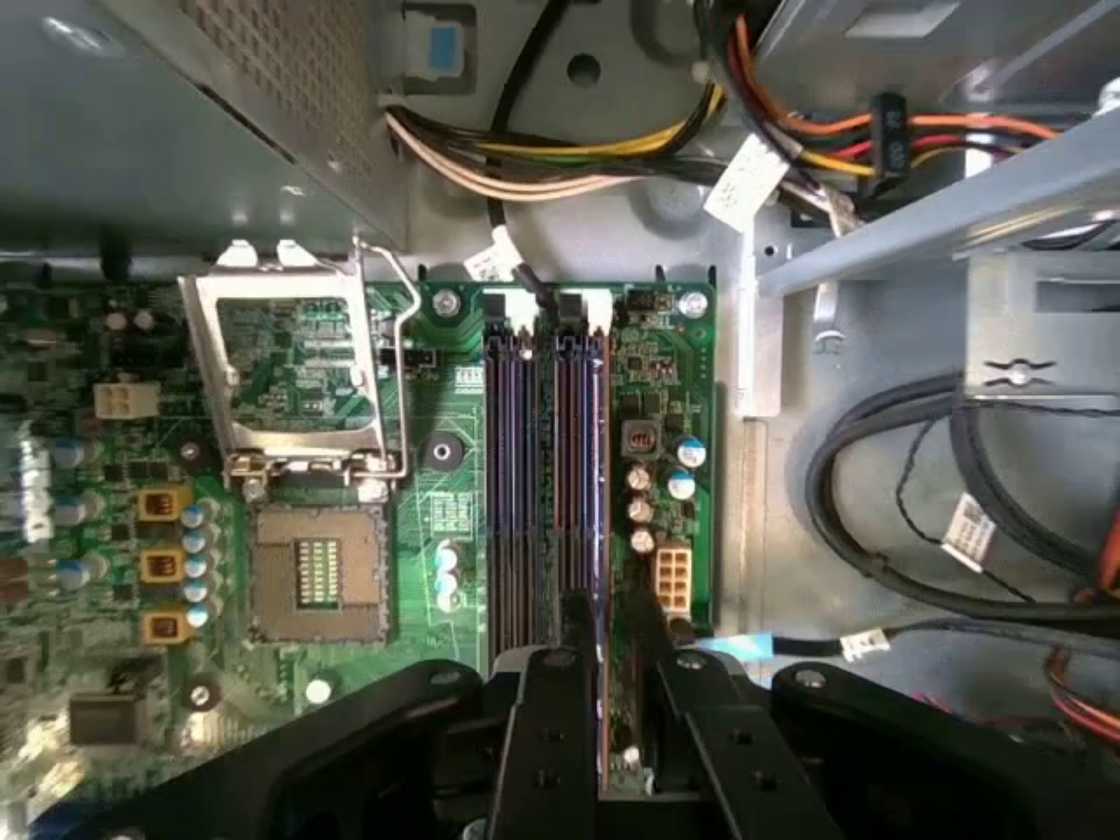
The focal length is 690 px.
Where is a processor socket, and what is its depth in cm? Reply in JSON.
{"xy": [317, 560], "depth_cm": 20.5}
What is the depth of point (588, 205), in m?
0.209
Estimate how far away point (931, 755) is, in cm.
8.6
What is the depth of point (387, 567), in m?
0.204
